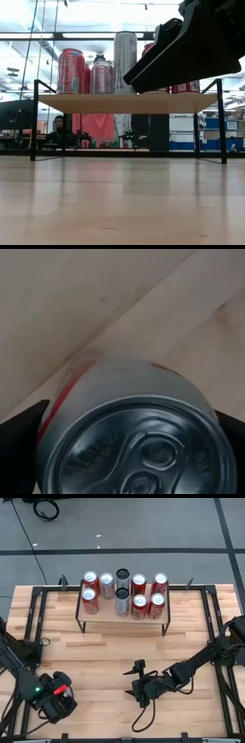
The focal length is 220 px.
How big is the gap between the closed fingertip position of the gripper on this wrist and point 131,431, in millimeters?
40

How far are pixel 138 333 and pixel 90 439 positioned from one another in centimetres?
13.1

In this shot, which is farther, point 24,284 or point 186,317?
point 186,317

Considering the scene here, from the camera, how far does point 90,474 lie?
0.071 metres

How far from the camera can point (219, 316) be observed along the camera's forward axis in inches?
7.80

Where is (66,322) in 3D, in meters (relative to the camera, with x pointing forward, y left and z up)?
(0.172, 0.045, 0.039)

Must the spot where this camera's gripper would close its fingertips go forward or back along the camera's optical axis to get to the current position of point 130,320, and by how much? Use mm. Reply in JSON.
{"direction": "forward", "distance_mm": 72}

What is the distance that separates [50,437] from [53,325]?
12.1 cm

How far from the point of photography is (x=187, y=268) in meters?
0.184

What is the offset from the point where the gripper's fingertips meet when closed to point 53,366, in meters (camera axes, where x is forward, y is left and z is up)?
(0.066, 0.054, 0.024)

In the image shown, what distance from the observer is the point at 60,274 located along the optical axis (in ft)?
0.539

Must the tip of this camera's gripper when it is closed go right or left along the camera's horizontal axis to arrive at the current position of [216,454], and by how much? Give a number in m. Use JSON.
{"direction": "right", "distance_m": 0.033}

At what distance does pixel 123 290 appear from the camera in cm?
17.7

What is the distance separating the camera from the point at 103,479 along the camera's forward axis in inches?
2.81

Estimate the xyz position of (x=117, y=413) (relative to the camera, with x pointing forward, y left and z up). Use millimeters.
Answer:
(68, 2, -13)

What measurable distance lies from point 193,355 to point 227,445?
0.131 m

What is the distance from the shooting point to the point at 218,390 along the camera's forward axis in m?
0.211

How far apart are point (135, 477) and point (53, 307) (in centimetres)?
13.9

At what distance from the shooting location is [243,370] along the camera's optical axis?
0.213 meters

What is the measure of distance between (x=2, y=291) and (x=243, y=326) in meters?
0.202

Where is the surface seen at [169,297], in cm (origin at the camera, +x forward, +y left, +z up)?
(18.6, -3.8, 6.0)

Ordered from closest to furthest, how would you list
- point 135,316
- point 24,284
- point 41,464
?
1. point 41,464
2. point 24,284
3. point 135,316

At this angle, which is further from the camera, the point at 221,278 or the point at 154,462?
the point at 221,278

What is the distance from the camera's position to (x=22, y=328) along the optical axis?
165 mm

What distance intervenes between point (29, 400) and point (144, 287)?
0.133 meters

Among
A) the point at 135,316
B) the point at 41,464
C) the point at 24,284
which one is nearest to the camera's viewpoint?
the point at 41,464

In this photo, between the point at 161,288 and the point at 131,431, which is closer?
the point at 131,431
